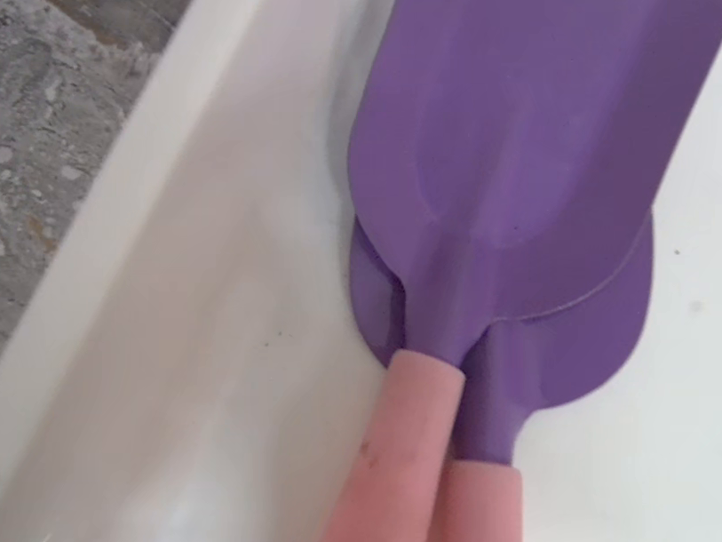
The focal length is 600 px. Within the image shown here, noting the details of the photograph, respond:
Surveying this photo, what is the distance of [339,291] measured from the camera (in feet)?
0.47

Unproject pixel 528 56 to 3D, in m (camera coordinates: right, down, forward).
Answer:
(0.040, -0.048, 0.141)

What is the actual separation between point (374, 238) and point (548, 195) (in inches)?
1.66

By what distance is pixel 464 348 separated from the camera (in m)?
0.13

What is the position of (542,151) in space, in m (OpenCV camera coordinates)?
(0.043, -0.026, 0.140)

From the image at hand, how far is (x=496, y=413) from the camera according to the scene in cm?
13.2

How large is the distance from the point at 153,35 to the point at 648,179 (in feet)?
0.41

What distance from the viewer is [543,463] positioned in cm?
14.6

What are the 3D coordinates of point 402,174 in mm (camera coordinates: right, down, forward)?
(10, -21, 140)

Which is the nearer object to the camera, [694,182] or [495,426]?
[495,426]

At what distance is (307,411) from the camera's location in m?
0.14

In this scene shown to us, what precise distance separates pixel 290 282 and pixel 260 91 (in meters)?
0.04

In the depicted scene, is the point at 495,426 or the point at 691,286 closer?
the point at 495,426

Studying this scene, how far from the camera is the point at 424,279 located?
13.6 centimetres

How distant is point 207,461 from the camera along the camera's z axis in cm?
13.7

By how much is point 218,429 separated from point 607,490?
0.10 metres

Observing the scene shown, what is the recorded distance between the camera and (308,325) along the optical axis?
0.14 metres

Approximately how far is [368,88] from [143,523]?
0.347 feet

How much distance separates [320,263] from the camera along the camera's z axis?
0.14 metres
